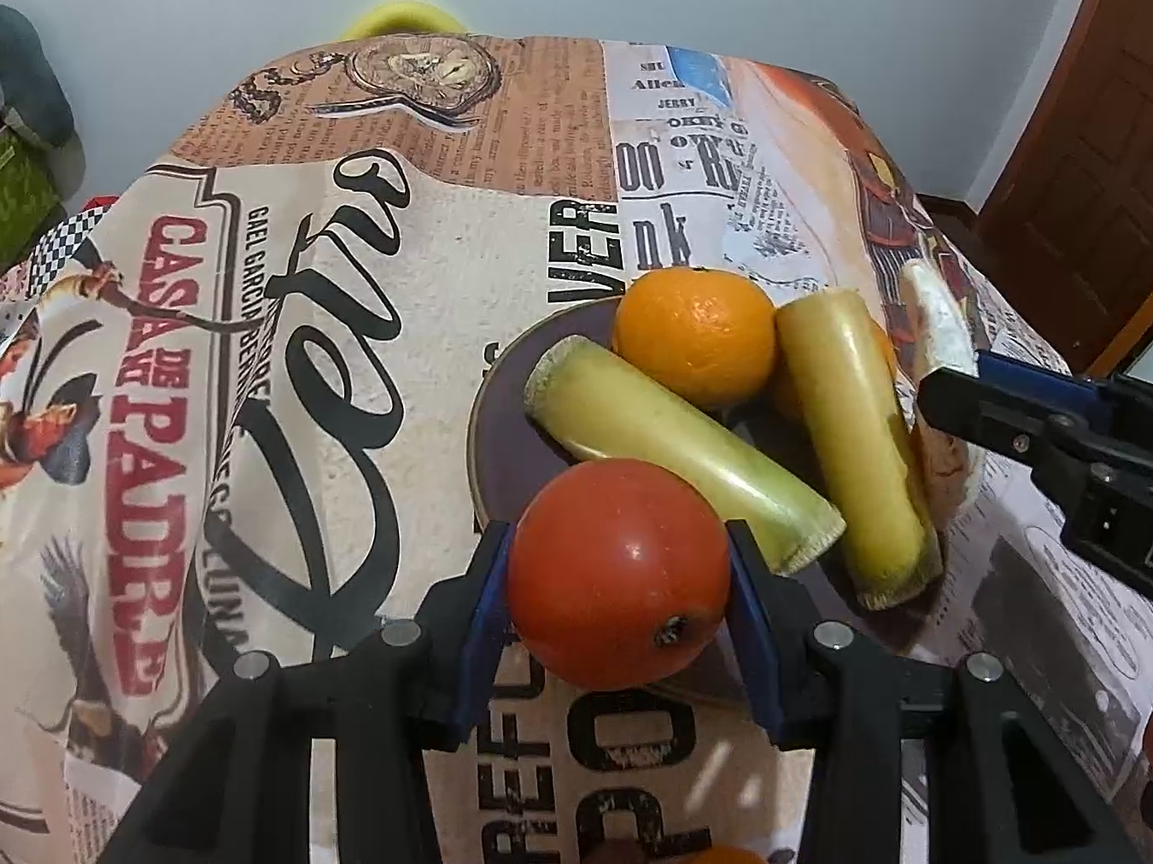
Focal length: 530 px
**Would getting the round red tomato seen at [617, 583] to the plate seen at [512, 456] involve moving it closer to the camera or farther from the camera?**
farther

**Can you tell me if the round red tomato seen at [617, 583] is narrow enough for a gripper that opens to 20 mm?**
no

